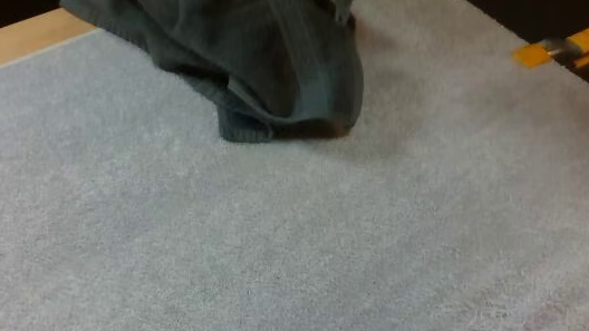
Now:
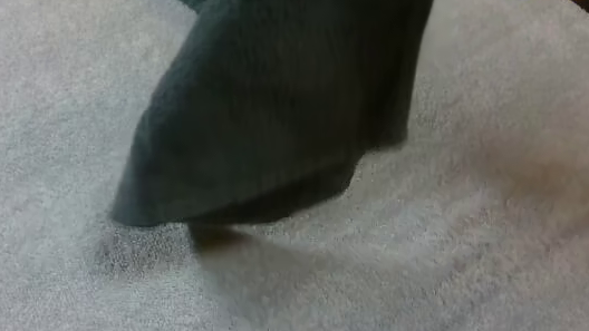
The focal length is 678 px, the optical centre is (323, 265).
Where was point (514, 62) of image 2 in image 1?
[520, 135]
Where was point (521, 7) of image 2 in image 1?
[524, 81]
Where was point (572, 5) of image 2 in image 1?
[574, 76]
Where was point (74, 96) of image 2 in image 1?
[100, 187]
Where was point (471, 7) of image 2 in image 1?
[475, 84]
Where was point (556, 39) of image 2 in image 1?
[559, 110]
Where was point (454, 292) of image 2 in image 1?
out of view
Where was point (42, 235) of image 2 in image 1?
[70, 322]
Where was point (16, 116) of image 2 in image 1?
[45, 208]
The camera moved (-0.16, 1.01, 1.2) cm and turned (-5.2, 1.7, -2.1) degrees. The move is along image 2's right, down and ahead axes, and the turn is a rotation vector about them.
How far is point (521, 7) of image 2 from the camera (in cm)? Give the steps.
Same point in image 1: (524, 81)
Lens distortion: small
Corrected for the turn = (524, 81) rotated by (5.2, -1.7, 2.1) degrees = (516, 22)
Parallax in y = 22 - 7 = 15 px
Pixels from centre = 22 - 265 = -243 px
Depth = (focal length × move down - pixels from centre × move ahead) / parallax = (678 × 1.01 - (-243) × 1.2) / 15 = (684.78 - (-291.6)) / 15 = 976.38 / 15 = 65.1 cm
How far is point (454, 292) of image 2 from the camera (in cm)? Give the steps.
Same point in image 1: out of view, so can't triangulate
Depth by eye ≈ 48.2 cm
